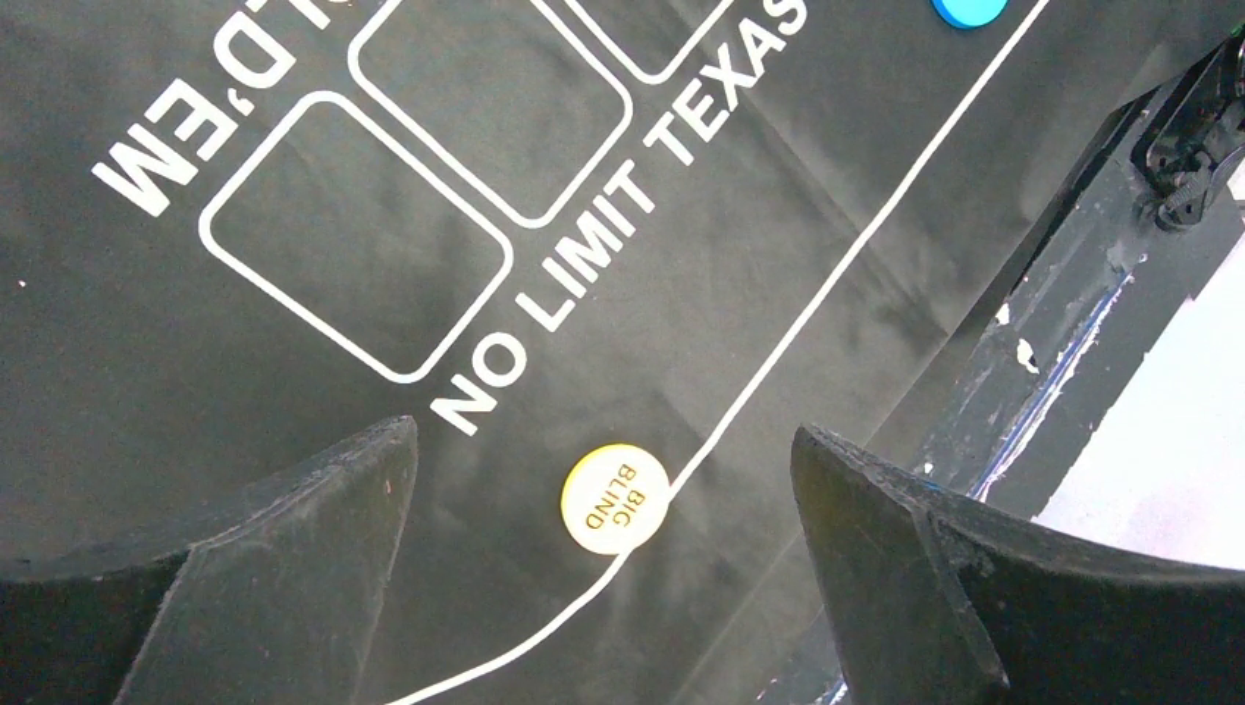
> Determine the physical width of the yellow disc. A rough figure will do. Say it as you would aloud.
Five centimetres
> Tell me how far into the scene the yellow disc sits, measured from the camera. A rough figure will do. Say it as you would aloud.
Twenty-nine centimetres
